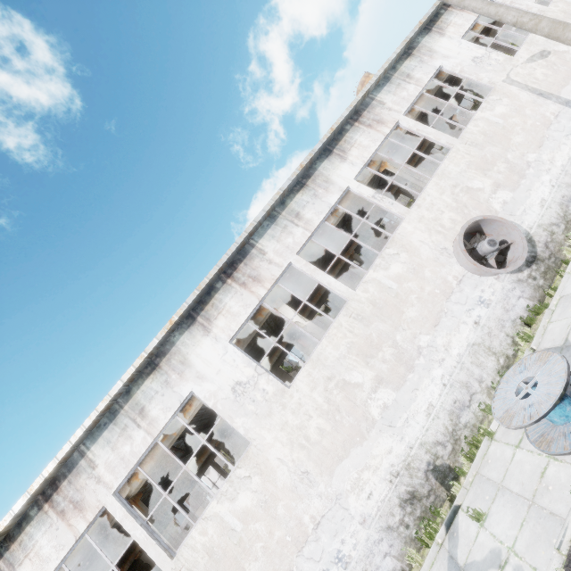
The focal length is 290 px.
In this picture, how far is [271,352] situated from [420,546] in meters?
20.6

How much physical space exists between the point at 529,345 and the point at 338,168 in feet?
30.4

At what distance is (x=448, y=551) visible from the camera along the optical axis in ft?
23.0

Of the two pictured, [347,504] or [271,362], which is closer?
[347,504]

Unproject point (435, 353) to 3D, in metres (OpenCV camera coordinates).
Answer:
(4.97, 2.26, 9.44)

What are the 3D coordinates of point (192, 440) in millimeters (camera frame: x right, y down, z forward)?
(-6781, 11259, 20766)

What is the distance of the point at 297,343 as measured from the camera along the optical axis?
982 inches

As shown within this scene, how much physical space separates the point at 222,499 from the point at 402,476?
5406mm

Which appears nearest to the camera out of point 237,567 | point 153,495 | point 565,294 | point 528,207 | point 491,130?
point 237,567

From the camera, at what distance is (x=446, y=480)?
831 cm

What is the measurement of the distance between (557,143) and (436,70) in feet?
20.1

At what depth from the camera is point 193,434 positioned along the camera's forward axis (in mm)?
21875

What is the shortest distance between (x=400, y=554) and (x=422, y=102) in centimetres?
2063

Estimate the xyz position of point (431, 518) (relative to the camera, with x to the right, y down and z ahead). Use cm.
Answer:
(412, 658, 805)

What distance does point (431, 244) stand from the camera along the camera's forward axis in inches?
420

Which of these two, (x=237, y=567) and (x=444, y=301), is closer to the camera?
(x=237, y=567)

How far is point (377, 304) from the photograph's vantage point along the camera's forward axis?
10094 mm

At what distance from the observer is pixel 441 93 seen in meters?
30.1

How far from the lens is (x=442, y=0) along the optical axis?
853cm

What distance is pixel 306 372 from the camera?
31.3 feet

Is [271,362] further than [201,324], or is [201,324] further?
[271,362]

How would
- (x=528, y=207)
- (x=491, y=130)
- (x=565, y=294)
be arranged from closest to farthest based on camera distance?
(x=565, y=294) → (x=528, y=207) → (x=491, y=130)

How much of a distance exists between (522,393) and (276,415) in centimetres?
657
